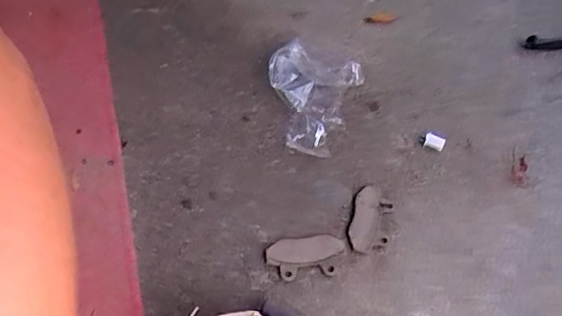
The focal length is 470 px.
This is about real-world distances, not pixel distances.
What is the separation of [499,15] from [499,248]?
0.317 meters

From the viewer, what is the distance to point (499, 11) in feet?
1.973

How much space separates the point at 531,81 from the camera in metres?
0.542

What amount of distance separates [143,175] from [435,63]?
13.96 inches

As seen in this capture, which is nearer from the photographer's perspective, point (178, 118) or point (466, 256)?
point (466, 256)

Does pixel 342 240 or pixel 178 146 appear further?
pixel 178 146

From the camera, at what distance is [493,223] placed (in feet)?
1.478

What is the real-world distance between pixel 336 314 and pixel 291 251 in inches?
2.69

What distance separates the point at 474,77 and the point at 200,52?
33.1 centimetres

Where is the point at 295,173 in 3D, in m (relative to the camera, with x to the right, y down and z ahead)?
(0.015, 0.016, 0.486)

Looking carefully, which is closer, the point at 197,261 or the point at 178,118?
the point at 197,261

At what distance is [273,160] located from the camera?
19.40 inches

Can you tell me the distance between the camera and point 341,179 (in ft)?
1.586

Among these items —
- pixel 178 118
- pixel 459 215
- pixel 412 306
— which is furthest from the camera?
pixel 178 118

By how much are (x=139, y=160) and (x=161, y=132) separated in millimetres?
40

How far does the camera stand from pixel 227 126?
0.524 m

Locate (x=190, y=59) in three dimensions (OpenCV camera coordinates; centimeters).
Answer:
(-11.5, -12.4, 59.8)

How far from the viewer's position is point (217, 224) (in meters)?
0.457

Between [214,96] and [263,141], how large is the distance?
93 mm

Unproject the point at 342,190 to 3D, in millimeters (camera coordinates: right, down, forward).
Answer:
(62, 33, 477)

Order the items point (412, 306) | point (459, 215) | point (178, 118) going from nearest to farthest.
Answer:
point (412, 306) < point (459, 215) < point (178, 118)

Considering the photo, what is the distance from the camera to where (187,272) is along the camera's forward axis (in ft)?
1.413

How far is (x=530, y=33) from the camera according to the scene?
1.865 ft
